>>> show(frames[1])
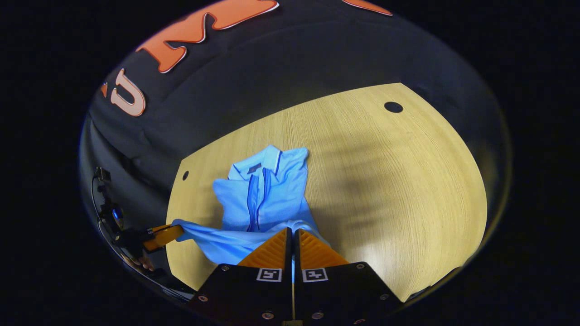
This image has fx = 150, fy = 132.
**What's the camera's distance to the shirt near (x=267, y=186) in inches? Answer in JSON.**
{"value_in": 11.8}

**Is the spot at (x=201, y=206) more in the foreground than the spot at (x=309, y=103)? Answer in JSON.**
{"value": true}

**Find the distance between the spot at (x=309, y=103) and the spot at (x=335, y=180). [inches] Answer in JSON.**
{"value_in": 12.6}

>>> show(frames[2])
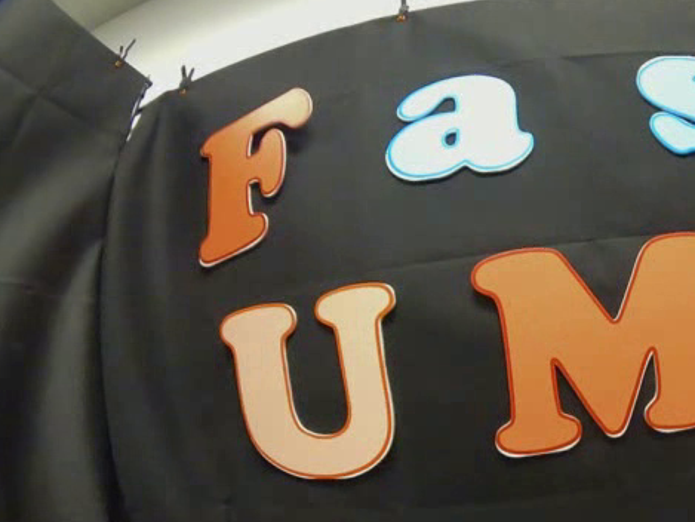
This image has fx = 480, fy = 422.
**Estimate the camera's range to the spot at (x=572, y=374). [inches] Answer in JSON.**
{"value_in": 23.5}

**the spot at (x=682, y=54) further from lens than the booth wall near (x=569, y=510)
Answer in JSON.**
{"value": true}

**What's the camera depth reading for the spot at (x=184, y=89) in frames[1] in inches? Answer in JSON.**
{"value_in": 11.5}

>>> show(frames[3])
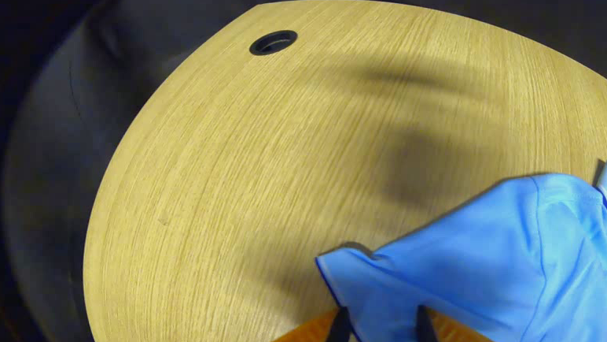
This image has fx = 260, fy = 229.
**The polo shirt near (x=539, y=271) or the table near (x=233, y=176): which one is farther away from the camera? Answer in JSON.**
{"value": "table"}

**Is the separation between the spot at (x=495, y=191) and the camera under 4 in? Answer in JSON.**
{"value": false}

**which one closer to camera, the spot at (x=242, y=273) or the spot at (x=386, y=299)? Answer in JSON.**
{"value": "spot at (x=386, y=299)"}

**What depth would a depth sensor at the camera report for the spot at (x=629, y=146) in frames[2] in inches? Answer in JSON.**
{"value_in": 26.5}

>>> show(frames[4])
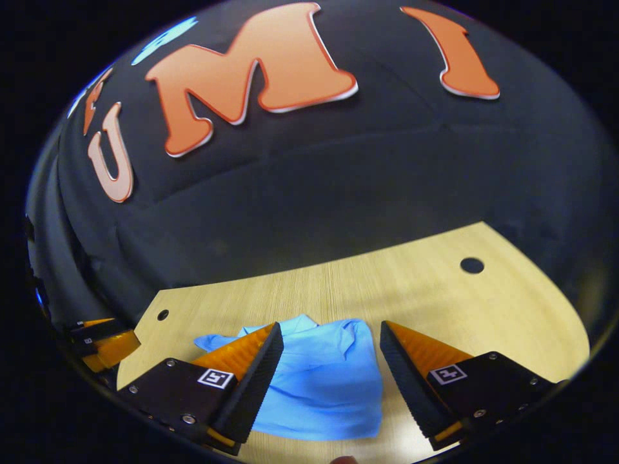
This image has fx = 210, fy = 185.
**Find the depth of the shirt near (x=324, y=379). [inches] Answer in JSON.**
{"value_in": 8.8}

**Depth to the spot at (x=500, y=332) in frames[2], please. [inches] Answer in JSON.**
{"value_in": 25.9}

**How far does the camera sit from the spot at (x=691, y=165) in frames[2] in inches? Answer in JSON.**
{"value_in": 24.6}

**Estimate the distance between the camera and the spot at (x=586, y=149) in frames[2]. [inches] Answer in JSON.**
{"value_in": 27.4}

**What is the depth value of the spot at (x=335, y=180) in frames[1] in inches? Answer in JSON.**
{"value_in": 10.5}

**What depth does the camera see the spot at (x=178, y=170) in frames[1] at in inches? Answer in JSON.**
{"value_in": 23.8}

